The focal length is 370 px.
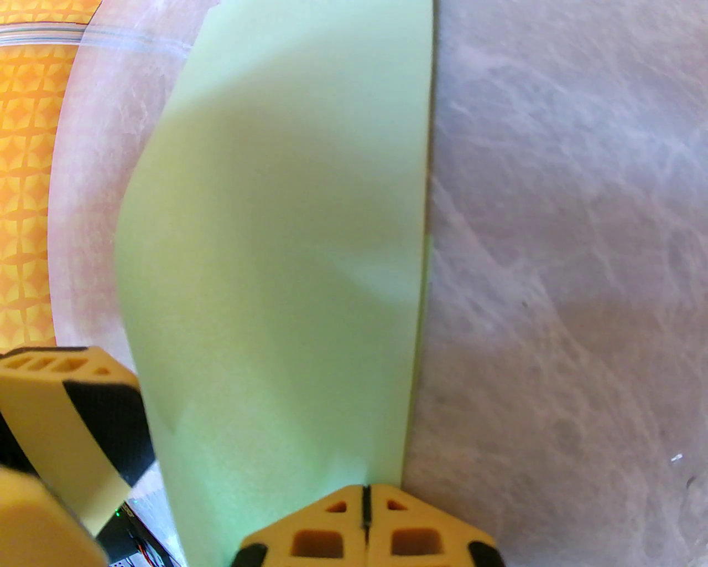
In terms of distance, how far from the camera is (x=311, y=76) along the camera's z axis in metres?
0.080

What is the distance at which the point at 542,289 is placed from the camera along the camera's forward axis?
62 millimetres

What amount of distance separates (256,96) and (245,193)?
30mm

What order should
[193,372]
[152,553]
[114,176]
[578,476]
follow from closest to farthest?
[578,476] < [193,372] < [114,176] < [152,553]

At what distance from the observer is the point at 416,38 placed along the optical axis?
0.212ft

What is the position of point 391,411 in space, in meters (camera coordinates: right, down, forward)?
(0.007, 0.024, 0.083)

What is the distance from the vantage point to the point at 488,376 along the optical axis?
70mm

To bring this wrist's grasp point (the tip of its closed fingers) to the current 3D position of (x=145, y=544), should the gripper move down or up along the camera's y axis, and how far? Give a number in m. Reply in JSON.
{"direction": "down", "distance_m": 0.198}

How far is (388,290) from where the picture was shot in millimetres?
79

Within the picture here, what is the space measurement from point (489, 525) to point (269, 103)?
123 mm

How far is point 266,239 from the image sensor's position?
9.4cm

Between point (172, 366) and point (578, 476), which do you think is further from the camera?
point (172, 366)

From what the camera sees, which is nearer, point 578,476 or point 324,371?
point 578,476

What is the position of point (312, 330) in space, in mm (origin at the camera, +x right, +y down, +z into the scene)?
(-12, 6, 90)

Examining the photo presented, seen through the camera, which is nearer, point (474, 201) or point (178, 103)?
point (474, 201)

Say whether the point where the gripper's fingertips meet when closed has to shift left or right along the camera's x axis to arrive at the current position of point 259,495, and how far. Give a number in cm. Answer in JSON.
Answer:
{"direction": "left", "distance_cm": 3.6}

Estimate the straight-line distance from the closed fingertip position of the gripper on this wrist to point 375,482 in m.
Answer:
0.004

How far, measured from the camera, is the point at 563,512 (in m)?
0.063

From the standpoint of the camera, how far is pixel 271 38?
85mm

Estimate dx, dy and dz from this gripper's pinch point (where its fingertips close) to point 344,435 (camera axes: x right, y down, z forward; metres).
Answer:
(-0.006, -0.016, 0.000)

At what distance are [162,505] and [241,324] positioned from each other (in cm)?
21.6

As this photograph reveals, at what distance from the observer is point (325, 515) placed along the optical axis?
0.071 metres

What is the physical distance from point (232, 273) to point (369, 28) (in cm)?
7.6

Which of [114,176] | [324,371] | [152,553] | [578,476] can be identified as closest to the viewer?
[578,476]

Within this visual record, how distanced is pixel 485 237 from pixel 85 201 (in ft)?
0.970

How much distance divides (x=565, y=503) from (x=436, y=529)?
0.029 metres

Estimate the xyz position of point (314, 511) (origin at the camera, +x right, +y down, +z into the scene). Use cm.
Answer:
(-1.0, 4.5, 7.2)
